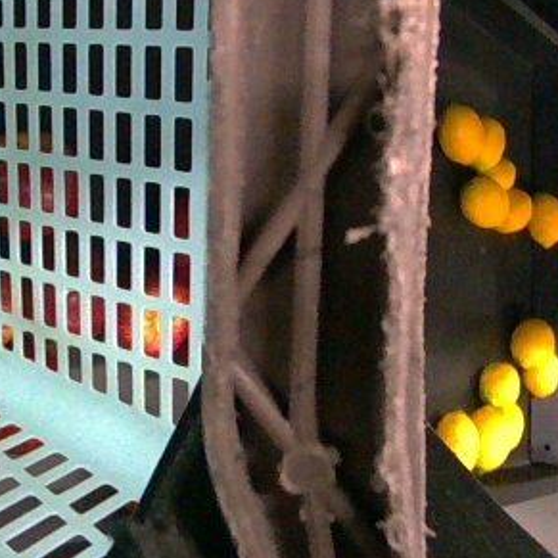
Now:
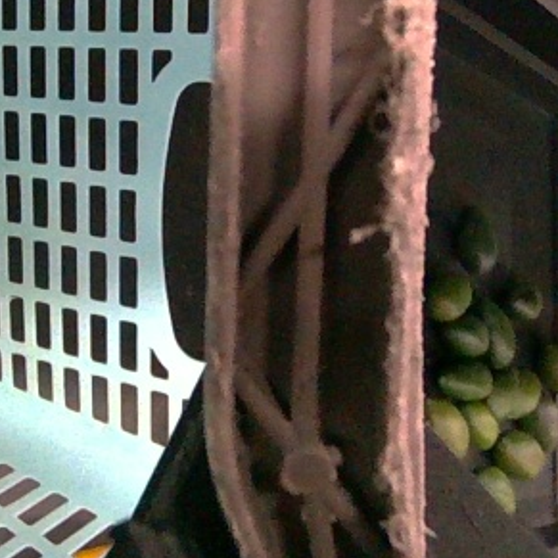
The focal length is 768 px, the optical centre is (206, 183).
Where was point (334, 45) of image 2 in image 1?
moved
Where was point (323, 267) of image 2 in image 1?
moved
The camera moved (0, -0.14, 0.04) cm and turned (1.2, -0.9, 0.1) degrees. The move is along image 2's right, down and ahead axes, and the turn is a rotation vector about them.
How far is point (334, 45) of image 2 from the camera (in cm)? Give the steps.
Same point in image 1: it moved, so can't triangulate
Depth ≈ 7.3 cm
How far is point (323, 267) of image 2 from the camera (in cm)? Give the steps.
Same point in image 1: it moved, so can't triangulate
Depth ≈ 7.5 cm
